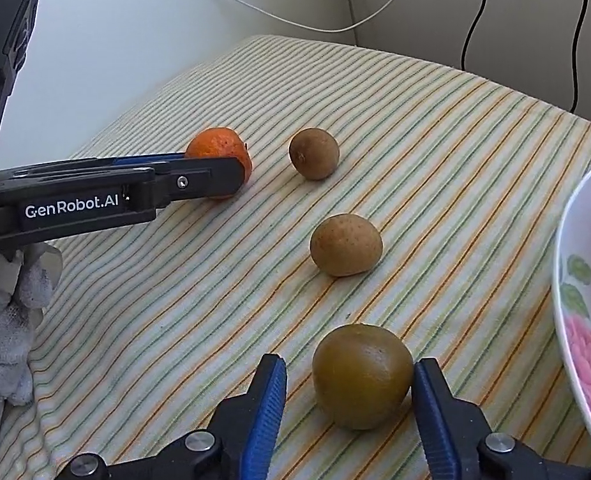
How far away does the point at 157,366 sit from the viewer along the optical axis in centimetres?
15.3

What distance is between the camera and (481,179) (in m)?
0.174

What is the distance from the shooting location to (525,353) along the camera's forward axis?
0.382 ft

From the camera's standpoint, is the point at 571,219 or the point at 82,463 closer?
the point at 82,463

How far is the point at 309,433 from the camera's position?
0.121m

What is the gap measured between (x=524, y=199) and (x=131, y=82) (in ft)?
1.181

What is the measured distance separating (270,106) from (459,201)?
0.155 metres

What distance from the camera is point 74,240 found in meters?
0.233

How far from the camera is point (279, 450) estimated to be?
0.390ft

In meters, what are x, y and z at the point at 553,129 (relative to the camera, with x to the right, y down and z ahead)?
(0.144, -0.066, 0.184)

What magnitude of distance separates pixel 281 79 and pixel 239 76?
50 mm

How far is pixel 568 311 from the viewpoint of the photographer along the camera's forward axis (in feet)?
0.299

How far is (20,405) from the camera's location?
15.6cm

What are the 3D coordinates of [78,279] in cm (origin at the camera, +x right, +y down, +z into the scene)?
(-12.8, 2.1, 20.6)

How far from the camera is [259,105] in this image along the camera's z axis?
27.3 cm

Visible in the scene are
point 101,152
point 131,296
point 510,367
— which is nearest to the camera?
point 510,367

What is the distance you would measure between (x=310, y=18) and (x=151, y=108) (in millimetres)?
245

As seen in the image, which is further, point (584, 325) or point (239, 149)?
point (239, 149)

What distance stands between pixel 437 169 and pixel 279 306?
0.339 ft

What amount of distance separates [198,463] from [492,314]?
4.39 inches

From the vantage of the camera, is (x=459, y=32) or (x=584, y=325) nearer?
(x=584, y=325)

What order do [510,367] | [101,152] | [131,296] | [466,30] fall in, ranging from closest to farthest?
[510,367], [131,296], [101,152], [466,30]

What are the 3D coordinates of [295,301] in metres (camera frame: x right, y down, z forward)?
(0.000, 0.025, 0.158)
